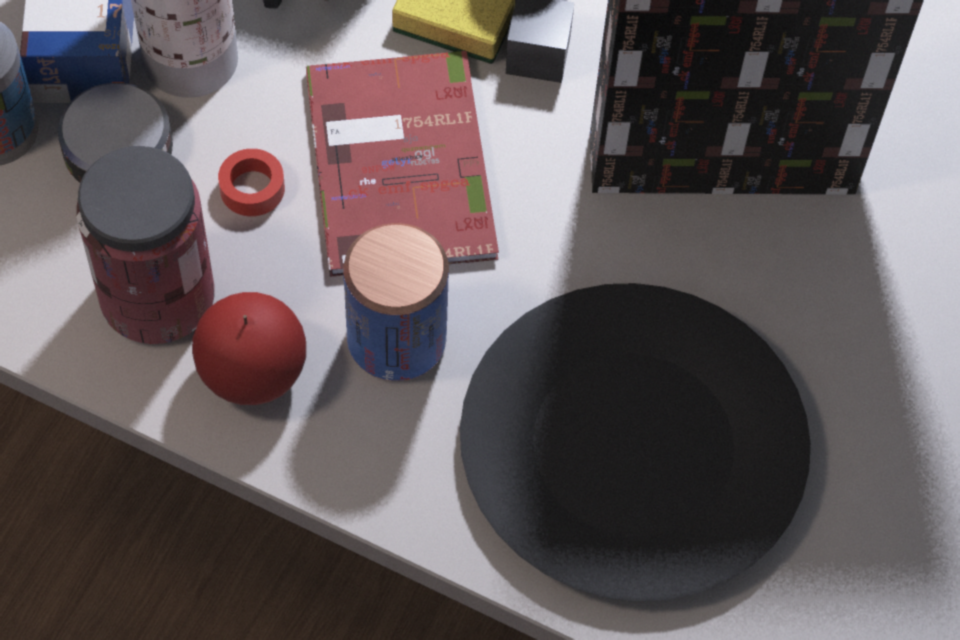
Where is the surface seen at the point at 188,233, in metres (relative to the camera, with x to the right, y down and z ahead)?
(-0.202, -0.060, 1.449)

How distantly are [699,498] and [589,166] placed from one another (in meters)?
0.293

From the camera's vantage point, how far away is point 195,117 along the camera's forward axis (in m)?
1.649

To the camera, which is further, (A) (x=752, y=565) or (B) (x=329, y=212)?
(B) (x=329, y=212)

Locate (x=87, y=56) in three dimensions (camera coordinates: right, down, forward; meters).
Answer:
(-0.300, -0.201, 1.597)

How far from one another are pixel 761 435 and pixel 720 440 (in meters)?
0.030

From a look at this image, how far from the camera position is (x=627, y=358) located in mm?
1553

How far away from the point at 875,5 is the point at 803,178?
0.218 meters

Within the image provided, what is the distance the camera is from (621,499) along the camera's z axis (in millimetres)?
1498

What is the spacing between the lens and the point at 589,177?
1633 mm

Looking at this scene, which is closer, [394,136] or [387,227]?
[387,227]

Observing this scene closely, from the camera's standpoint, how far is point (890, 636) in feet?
4.785

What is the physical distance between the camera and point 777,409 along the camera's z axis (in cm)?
152.6

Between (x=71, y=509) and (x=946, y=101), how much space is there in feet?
3.876

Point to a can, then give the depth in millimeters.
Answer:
(396,301), 1449 millimeters

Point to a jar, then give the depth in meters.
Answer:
(145, 244), 1.427 meters

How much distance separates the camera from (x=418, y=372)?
5.032 feet

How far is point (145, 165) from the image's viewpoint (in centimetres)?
145.2

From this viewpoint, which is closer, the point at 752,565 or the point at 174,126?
the point at 752,565
